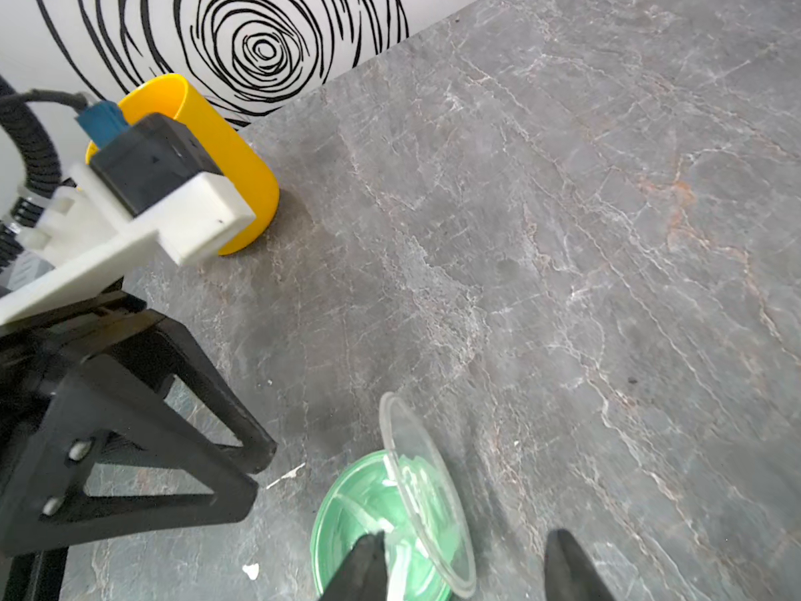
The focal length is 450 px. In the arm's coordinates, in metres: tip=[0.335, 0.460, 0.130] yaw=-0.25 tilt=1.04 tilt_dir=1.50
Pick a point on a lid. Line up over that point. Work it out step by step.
Lid: at (414, 463)
Where the gripper would land: (544, 570)
Error right in the image ≈ -0.055 m
Error up in the image ≈ 0.040 m
Image right, in the arm's axes = (cos(yaw), sin(yaw)) = (cos(-0.25), sin(-0.25)) = (0.969, -0.247)
Image up, in the arm's axes = (-sin(yaw), cos(yaw)) = (0.247, 0.969)
Move = error right * image right + error up * image up = -0.055 * (0.969, -0.247) + 0.040 * (0.247, 0.969) = (-0.043, 0.052) m
Target = tip + move = (0.335, 0.460) + (-0.043, 0.052) = (0.292, 0.512) m
Length of the move = sqrt((-0.043)^2 + 0.052^2) = 0.067 m
Lined up before moving (within 0.02 m)? 0.067 >= 0.02, so no
